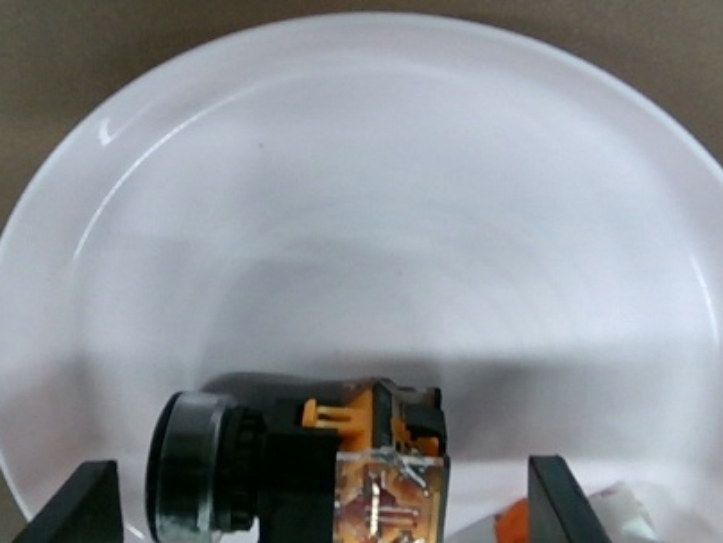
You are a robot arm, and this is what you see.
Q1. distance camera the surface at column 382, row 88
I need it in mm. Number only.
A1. 144

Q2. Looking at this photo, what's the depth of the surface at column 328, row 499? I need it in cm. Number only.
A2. 15.5

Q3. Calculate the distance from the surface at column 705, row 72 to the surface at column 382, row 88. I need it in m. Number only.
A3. 0.069

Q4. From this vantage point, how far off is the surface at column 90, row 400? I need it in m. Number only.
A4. 0.182

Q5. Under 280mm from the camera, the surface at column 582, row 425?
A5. Yes.

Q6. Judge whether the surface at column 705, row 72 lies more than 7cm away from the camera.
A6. Yes.

